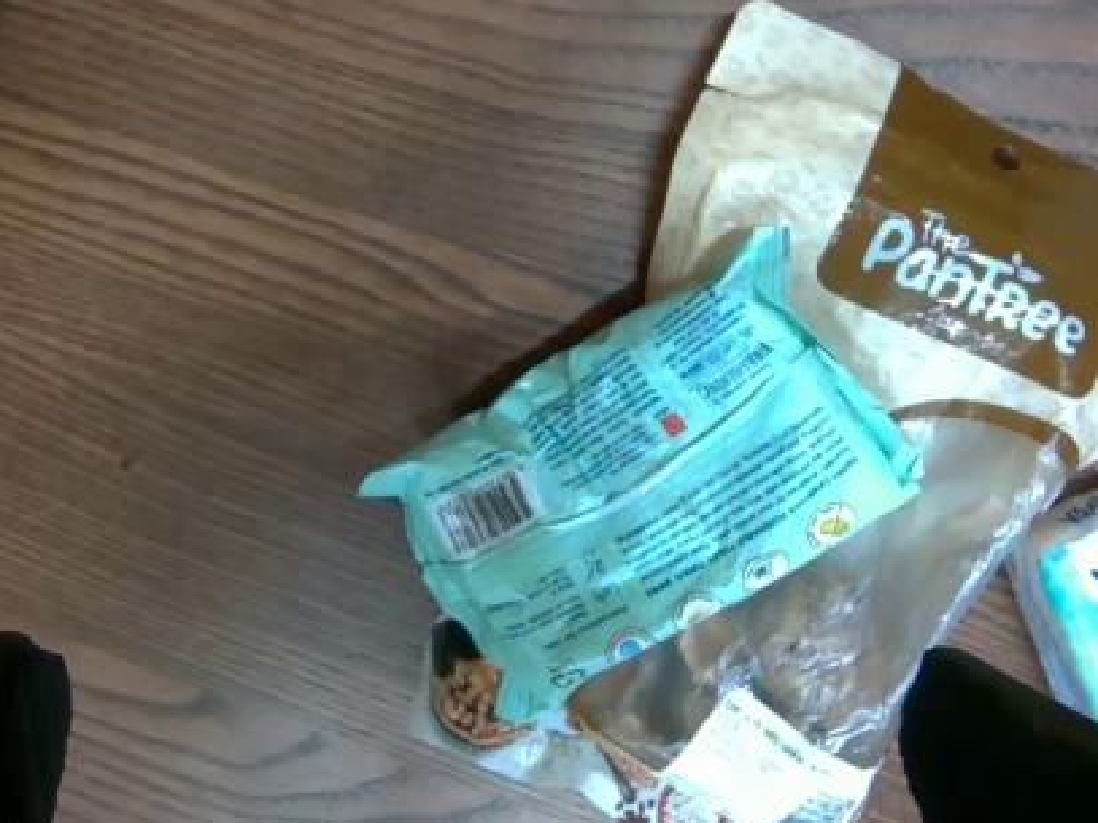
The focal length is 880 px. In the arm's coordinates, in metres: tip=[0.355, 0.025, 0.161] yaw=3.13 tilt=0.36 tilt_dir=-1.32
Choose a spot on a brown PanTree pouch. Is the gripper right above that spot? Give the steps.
Brown PanTree pouch: at (1002, 290)
Where the gripper would land: (520, 452)
Gap right in the image ≈ 0.114 m
Gap up in the image ≈ 0.043 m
Image right, in the arm's axes = (cos(yaw), sin(yaw)) = (cos(3.13), sin(3.13)) = (-1.000, 0.012)
Image up, in the arm's axes = (-sin(yaw), cos(yaw)) = (-0.012, -1.000)
Move = gap right × image right + gap up × image up = 0.114 × (-1.000, 0.012) + 0.043 × (-0.012, -1.000) = (-0.115, -0.042) m
Goal = tip + move = (0.355, 0.025) + (-0.115, -0.042) = (0.240, -0.017) m
Distance to move = √((-0.115)² + (-0.042)²) = 0.122 m
Lined up (within 0.02 m)? 0.122 ≥ 0.02, so no
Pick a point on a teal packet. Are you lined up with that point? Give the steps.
Teal packet: at (683, 454)
Where the gripper would land: (520, 452)
Gap right in the image ≈ 0.040 m
Gap up in the image ≈ 0.002 m
Image right, in the arm's axes = (cos(yaw), sin(yaw)) = (cos(3.13), sin(3.13)) = (-1.000, 0.012)
Image up, in the arm's axes = (-sin(yaw), cos(yaw)) = (-0.012, -1.000)
Move = gap right × image right + gap up × image up = 0.040 × (-1.000, 0.012) + 0.002 × (-0.012, -1.000) = (-0.040, -0.002) m
Goal = tip + move = (0.355, 0.025) + (-0.040, -0.002) = (0.315, 0.023) m
Distance to move = √((-0.040)² + (-0.002)²) = 0.040 m
Lined up (within 0.02 m)? 0.040 ≥ 0.02, so no
